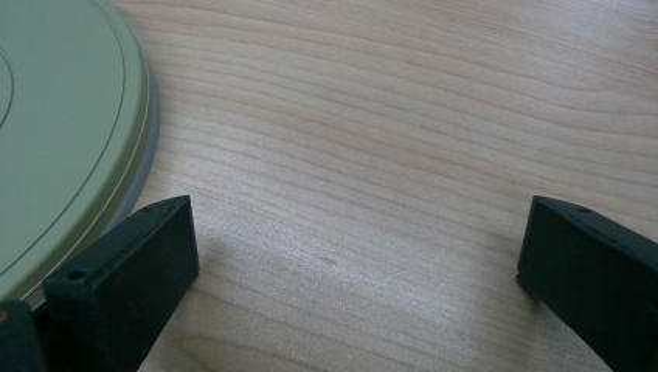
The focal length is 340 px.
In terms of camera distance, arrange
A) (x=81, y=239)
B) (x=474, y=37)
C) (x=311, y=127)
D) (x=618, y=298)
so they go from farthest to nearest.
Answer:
1. (x=474, y=37)
2. (x=311, y=127)
3. (x=81, y=239)
4. (x=618, y=298)

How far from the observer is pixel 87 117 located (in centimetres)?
10.6

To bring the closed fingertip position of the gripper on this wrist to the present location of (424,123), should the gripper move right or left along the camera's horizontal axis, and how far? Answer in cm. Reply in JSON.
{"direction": "right", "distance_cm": 2.4}

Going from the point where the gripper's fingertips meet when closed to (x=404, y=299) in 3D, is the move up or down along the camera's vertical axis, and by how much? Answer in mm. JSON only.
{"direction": "down", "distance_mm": 24}

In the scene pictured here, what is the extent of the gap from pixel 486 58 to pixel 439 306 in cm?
9.7

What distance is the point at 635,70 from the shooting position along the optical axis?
12.8cm

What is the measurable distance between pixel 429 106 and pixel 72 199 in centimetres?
11.5

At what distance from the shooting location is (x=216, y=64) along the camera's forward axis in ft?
0.428

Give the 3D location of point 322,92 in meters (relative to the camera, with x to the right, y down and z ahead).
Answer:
(-0.002, -0.034, 0.124)

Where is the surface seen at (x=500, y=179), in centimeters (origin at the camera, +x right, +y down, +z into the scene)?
(5.4, -0.2, 10.6)

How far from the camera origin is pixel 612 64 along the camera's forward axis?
129 mm

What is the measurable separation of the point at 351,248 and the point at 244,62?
0.084 meters

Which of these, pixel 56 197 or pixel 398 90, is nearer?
pixel 56 197

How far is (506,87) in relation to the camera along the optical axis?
124mm

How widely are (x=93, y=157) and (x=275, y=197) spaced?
5.5 centimetres

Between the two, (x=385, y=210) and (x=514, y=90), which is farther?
(x=514, y=90)

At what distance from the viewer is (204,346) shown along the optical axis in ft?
0.281

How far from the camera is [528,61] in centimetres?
13.0

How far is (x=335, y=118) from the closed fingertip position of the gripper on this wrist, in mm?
31

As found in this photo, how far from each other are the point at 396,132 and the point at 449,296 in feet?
0.180

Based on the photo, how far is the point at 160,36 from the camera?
0.138 meters

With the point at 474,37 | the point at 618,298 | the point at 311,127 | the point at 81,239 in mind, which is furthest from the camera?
the point at 474,37

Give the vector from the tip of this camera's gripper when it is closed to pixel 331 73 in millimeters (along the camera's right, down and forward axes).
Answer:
(-8, -49, 16)

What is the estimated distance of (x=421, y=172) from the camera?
108mm

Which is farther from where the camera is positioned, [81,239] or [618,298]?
[81,239]

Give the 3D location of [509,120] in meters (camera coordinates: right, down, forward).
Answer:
(0.063, -0.023, 0.117)

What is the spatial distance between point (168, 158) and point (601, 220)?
117 millimetres
